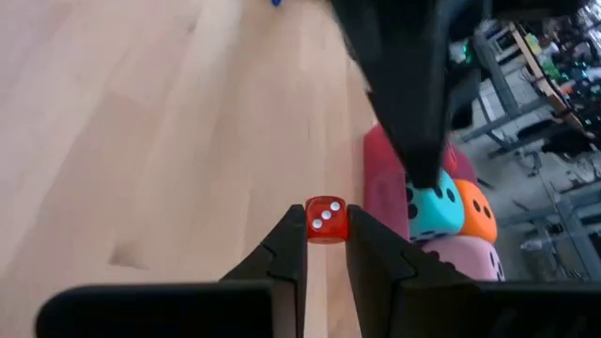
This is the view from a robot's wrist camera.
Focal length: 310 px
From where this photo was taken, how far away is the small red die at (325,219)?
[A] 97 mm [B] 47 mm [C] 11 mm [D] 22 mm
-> [A] 97 mm
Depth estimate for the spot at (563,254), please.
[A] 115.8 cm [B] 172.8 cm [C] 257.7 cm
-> [C] 257.7 cm
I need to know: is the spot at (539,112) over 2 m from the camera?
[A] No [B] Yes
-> [B] Yes
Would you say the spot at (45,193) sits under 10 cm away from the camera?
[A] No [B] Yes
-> [A] No
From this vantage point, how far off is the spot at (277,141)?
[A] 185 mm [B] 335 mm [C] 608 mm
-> [B] 335 mm
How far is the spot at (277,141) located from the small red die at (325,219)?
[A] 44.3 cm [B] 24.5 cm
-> [B] 24.5 cm
